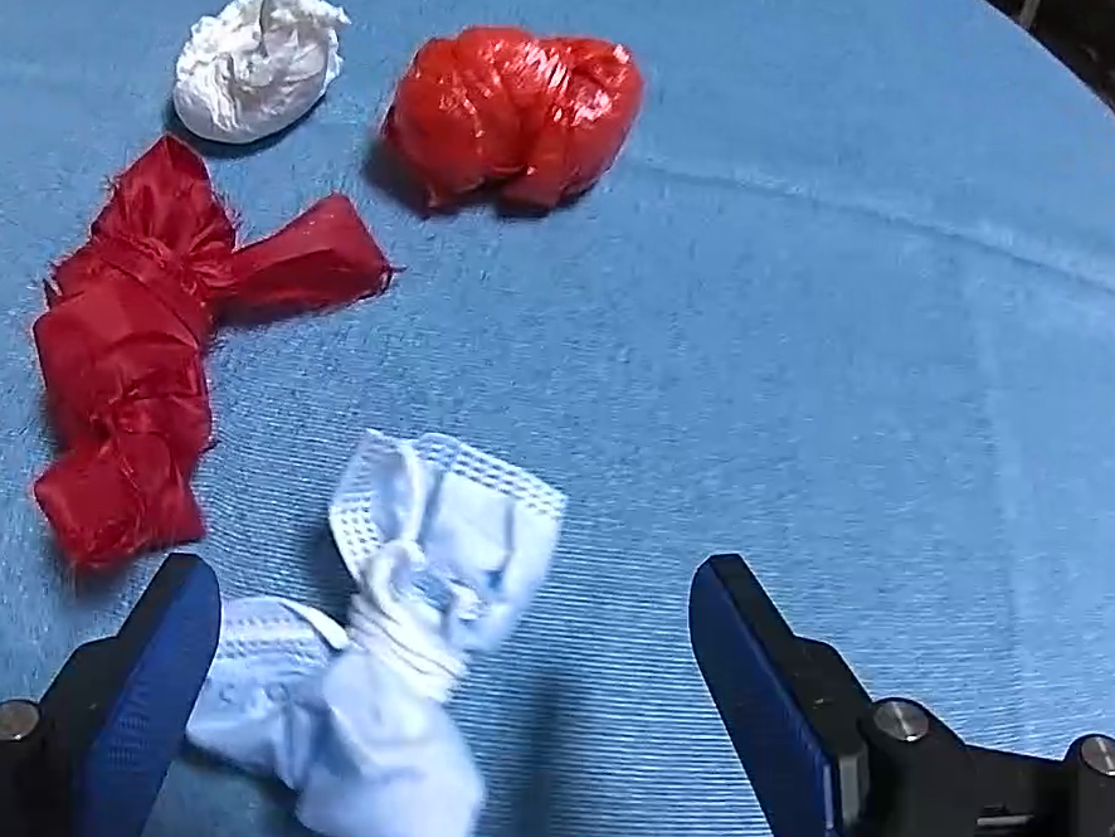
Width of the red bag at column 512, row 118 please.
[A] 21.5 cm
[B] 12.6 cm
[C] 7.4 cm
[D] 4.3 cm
[C]
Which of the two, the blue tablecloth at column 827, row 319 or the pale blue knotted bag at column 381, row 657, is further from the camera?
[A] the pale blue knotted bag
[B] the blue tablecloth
[B]
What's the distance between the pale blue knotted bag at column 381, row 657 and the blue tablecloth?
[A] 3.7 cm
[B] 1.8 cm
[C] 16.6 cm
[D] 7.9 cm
[C]
